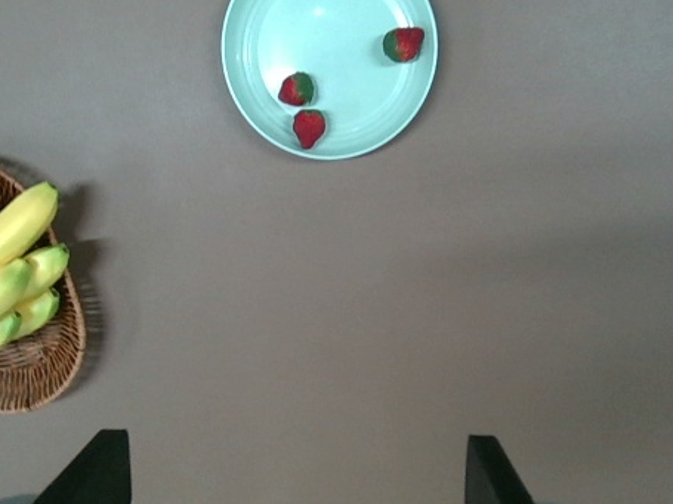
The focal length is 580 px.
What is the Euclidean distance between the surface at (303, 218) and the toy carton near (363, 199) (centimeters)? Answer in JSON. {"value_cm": null}
Find the real distance, not the image one, between the surface at (80, 404) and the surface at (31, 207). (in centimeters) Answer in JSON. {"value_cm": 24.2}
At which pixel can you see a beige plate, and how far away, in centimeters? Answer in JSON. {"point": null, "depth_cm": null}
Compute the norm of the vector from the surface at (82, 86) to the surface at (292, 241). (in centimeters) Answer in JSON. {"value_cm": 25.8}
Point to any berries, then give the depth in centimeters. Answer in JSON. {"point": [404, 43], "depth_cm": 51.2}
Give a pixel on the plate, and its distance along the optical axis in centimeters. Answer in JSON. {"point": [330, 11], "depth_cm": 53.5}
